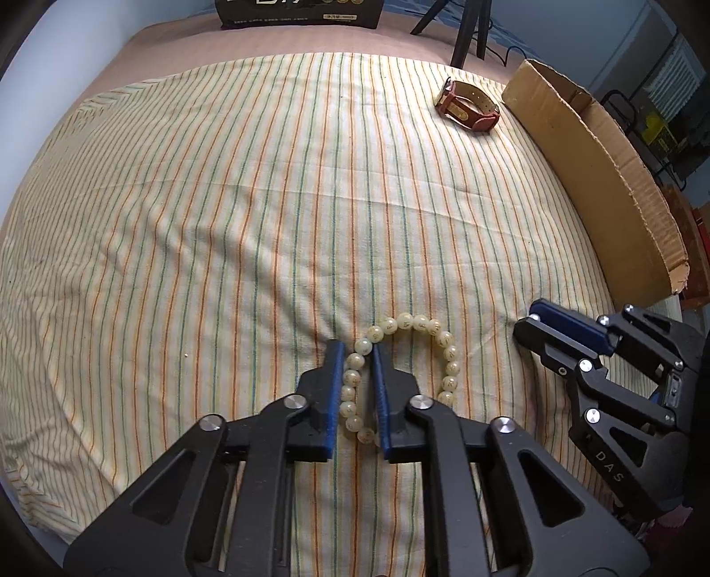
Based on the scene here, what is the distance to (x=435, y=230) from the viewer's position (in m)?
0.140

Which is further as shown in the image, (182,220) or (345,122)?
(345,122)

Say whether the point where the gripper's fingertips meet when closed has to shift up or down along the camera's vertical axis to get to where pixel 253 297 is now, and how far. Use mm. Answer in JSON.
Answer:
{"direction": "up", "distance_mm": 27}

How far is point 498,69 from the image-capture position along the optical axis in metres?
0.275

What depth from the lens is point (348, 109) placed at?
0.551 feet

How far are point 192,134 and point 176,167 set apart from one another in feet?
0.104

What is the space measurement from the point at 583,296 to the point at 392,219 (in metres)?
0.148

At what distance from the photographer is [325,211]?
13.5cm

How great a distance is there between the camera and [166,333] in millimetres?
104

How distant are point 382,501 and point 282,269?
0.386 ft

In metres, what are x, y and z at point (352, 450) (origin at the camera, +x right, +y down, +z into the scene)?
(-0.001, 0.073, 0.101)

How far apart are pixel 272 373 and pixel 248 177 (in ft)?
0.341

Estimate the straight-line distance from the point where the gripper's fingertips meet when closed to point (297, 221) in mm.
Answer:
70

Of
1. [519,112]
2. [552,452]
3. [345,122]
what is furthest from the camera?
[519,112]

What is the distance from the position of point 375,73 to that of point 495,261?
0.193 meters

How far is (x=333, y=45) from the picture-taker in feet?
0.712

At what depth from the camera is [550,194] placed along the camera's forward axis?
0.172 m

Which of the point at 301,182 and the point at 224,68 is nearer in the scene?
the point at 301,182

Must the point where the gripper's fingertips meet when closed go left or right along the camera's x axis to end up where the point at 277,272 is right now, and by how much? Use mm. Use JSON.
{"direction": "left", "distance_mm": 36}

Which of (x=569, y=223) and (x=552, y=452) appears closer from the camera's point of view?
(x=552, y=452)

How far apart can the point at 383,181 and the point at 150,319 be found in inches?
5.65

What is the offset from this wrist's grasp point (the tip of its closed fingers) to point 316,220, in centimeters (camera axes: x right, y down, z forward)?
(-1.9, -6.4, 0.2)

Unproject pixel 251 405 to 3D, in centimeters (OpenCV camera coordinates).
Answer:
(-4.4, 5.3, 10.1)

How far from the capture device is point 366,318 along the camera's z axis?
0.121 meters

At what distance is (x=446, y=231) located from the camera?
14.1 cm

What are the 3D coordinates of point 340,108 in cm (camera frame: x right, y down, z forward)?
(-1.1, -12.3, 16.8)

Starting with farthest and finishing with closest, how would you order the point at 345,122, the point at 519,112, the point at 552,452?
1. the point at 519,112
2. the point at 345,122
3. the point at 552,452
